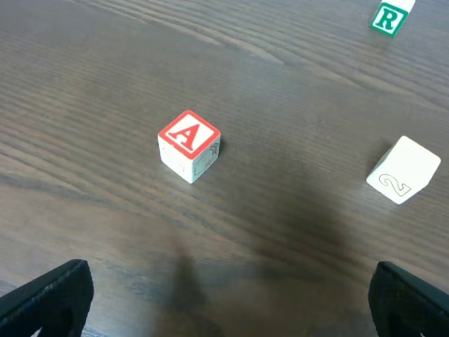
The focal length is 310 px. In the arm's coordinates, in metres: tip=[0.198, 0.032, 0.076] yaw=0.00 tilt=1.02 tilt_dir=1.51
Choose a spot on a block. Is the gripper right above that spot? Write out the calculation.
Block: pixel (191, 145)
Where the gripper would land: (208, 312)
Offset right in the image ≈ -0.017 m
Offset up in the image ≈ 0.092 m
Image right, in the arm's axes = (cos(yaw), sin(yaw)) = (cos(0.00), sin(0.00)) = (1.000, 0.000)
Image up, in the arm's axes = (-sin(yaw), cos(yaw)) = (0.000, 1.000)
Move = offset right × image right + offset up × image up = -0.017 × (1.000, 0.000) + 0.092 × (0.000, 1.000) = (-0.017, 0.092) m
New position = tip + move = (0.198, 0.032) + (-0.017, 0.092) = (0.181, 0.124) m
Distance to move = √((-0.017)² + 0.092²) = 0.094 m
Lined up (within 0.02 m)? 0.094 ≥ 0.02, so no
